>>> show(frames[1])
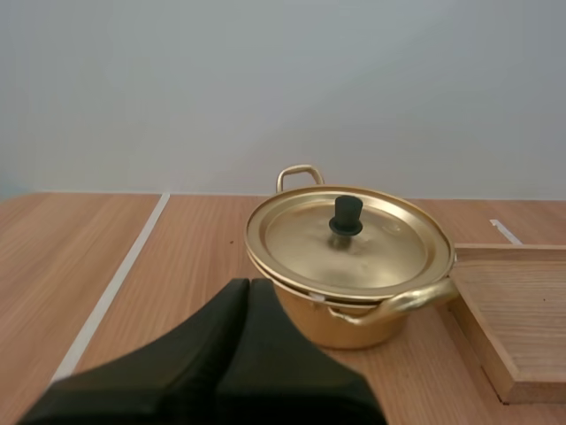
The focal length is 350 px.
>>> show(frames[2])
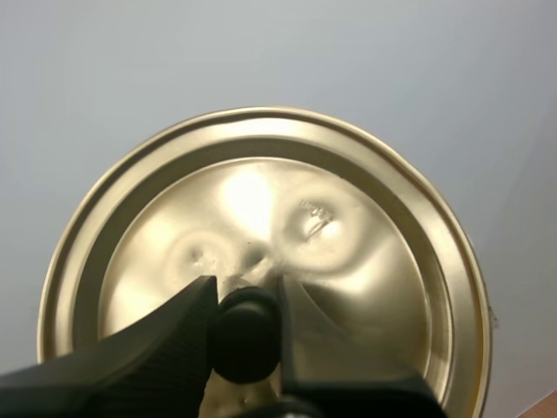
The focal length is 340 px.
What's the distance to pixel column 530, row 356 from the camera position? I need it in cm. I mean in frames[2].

about 50.2 cm

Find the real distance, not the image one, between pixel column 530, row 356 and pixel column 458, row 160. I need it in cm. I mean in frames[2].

about 33.9 cm

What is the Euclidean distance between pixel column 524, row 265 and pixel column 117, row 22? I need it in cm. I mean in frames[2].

about 58.2 cm

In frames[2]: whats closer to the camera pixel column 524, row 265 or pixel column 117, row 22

pixel column 117, row 22

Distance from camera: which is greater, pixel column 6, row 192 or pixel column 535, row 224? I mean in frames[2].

pixel column 535, row 224

